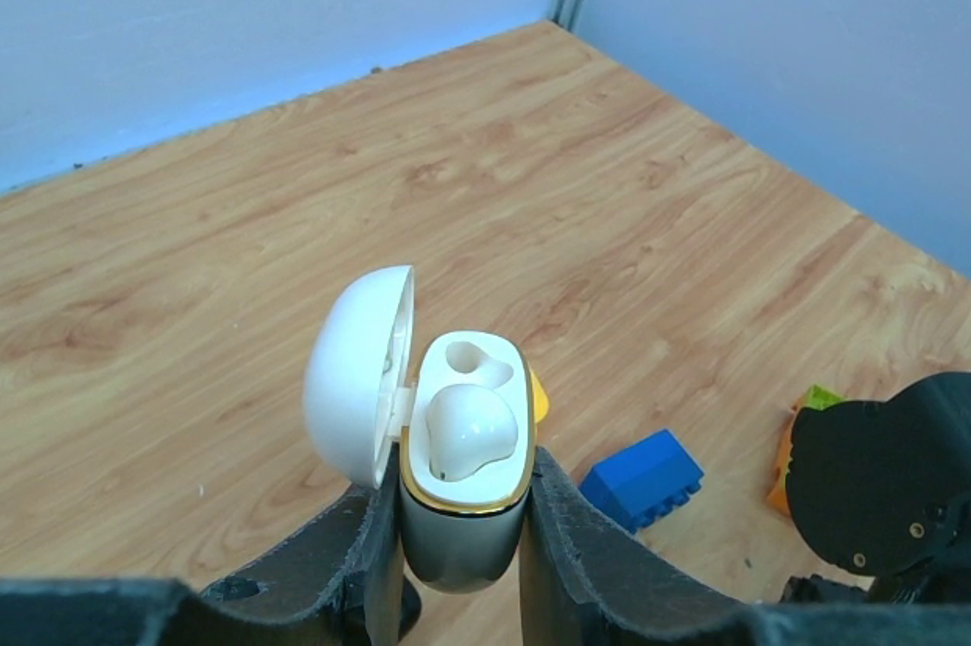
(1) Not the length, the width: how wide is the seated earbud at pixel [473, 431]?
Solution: roughly 1.5 cm
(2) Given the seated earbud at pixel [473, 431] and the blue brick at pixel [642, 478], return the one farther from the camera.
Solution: the blue brick
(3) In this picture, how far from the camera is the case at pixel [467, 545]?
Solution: roughly 10.9 cm
